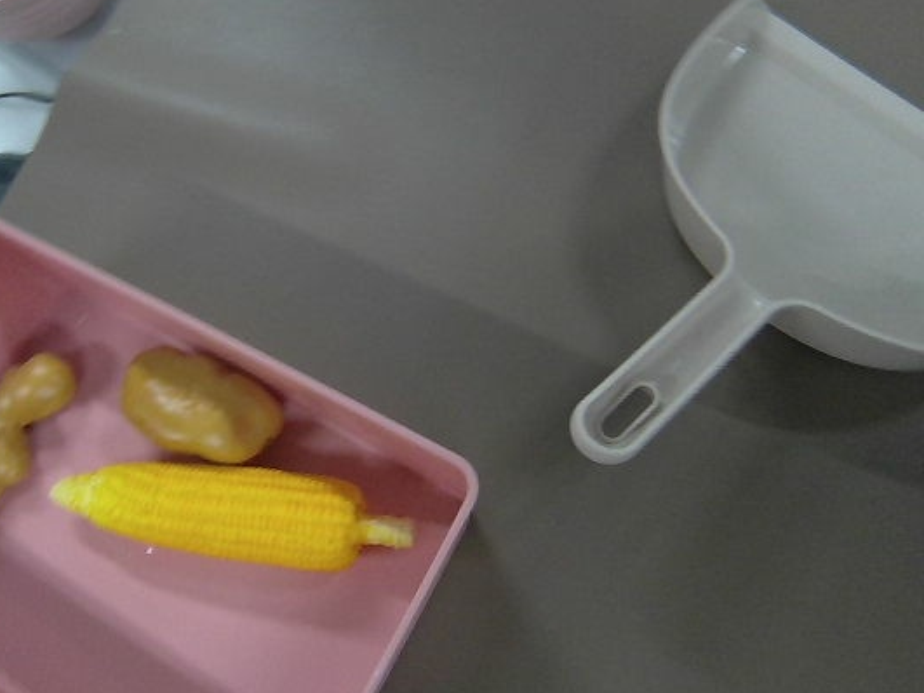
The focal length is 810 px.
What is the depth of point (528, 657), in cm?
43.6
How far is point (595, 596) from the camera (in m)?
0.443
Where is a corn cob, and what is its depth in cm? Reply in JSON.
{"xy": [260, 516], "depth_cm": 41.1}
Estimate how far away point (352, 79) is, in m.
0.584
